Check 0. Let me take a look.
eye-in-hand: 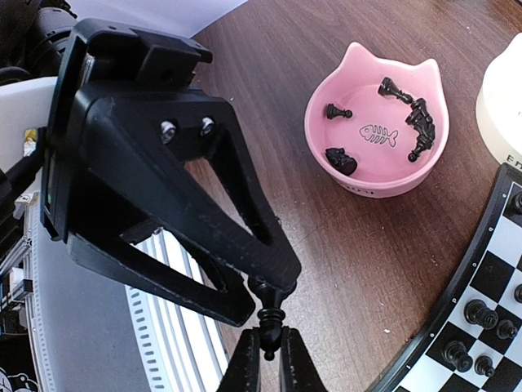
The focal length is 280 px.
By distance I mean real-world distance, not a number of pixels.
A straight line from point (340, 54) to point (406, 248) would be 227 millimeters long.
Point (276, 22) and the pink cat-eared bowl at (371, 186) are 296 millimeters apart.
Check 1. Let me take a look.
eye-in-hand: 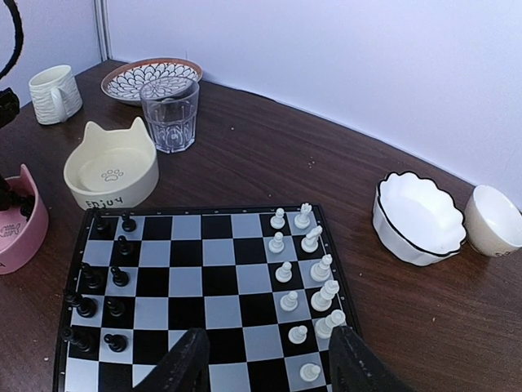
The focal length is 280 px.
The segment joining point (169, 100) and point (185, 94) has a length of 26 millimeters.
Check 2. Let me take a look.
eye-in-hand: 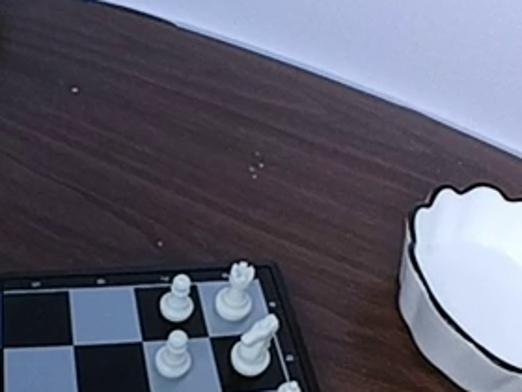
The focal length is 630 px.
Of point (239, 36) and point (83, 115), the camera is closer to point (83, 115).
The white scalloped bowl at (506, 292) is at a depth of 376 millimeters.
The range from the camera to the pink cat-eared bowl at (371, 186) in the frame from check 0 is 199 millimeters.
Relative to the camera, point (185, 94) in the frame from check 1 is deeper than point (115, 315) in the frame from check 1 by 187 millimeters.
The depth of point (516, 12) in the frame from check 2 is 468 millimeters.
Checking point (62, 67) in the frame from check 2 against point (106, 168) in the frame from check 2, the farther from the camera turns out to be point (62, 67) in the frame from check 2.
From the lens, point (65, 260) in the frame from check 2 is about 323 millimeters away.
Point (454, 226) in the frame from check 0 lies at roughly 197 millimeters from the camera.
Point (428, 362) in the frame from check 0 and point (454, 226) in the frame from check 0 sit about 115 millimeters from each other.
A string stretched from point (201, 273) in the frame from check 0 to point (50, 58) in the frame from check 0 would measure 248 millimeters.
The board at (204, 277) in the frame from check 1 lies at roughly 249 millimeters from the camera.
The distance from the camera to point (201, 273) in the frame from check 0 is 286 millimeters.
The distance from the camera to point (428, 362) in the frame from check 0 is 161 millimeters.
